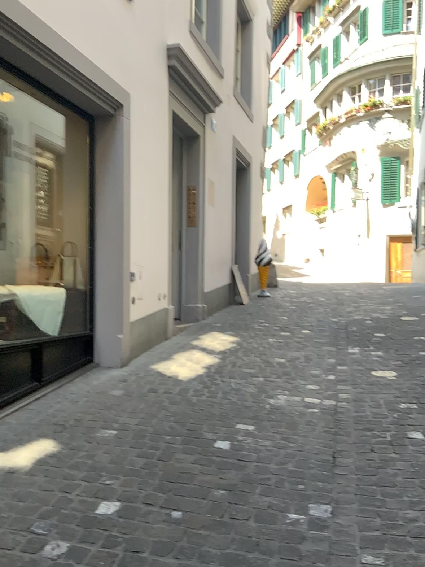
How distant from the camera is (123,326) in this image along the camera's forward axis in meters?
4.79

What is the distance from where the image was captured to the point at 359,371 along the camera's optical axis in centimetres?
450

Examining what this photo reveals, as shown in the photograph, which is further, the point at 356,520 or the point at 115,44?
the point at 115,44

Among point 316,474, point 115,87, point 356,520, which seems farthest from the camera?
point 115,87

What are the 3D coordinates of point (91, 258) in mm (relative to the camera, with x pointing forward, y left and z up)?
(4975, 1048, 218)

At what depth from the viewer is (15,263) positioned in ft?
15.2

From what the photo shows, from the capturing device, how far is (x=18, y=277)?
461 centimetres

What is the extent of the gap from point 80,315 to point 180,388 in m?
1.26

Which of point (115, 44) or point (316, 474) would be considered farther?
point (115, 44)

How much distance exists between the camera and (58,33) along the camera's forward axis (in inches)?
144

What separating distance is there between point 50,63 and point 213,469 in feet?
8.85

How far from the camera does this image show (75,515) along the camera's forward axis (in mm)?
2341

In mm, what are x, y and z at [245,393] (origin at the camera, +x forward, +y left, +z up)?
(4005, -231, -767)

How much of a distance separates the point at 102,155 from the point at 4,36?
5.30 feet

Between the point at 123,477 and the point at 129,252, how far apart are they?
2.46m

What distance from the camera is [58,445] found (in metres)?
3.06

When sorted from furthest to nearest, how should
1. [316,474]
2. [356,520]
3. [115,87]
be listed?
[115,87] > [316,474] > [356,520]

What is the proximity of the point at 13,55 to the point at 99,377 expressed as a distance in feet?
7.48

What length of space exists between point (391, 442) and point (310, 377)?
1.32 m

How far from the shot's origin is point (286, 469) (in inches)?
111

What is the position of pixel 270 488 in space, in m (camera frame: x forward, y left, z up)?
(2.61, -0.26, -0.93)

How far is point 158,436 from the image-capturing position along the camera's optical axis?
3197mm
